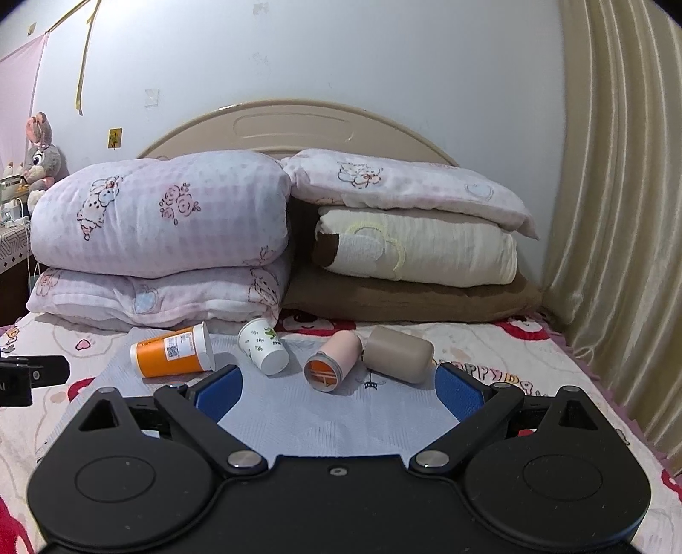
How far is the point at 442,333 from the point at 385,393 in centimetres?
27.4

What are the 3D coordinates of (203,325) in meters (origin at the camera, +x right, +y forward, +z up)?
(-0.212, 0.472, -0.048)

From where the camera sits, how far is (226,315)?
575 millimetres

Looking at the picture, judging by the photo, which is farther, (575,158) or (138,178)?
(575,158)

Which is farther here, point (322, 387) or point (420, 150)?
point (420, 150)

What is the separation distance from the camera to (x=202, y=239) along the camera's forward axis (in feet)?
1.709

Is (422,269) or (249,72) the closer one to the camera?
(422,269)

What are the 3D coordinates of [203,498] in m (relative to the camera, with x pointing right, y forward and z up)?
(-0.024, 0.044, -0.036)

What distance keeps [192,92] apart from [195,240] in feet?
2.729

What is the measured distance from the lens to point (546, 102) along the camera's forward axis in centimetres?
93.3

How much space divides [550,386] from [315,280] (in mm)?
563

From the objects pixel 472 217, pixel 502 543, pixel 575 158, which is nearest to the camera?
pixel 502 543

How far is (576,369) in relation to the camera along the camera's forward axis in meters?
0.562

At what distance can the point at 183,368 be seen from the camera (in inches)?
17.75

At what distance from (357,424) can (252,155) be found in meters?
0.546

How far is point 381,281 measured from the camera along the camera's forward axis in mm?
713

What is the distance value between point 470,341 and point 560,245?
762mm

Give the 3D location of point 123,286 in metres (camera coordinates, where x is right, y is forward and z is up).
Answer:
(-0.457, 0.569, 0.019)

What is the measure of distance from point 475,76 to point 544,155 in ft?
1.451

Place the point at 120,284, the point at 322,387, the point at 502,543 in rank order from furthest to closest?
the point at 120,284 → the point at 322,387 → the point at 502,543

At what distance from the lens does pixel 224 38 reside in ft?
2.754

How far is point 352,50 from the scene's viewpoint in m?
0.883

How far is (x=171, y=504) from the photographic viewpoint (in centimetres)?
4.1
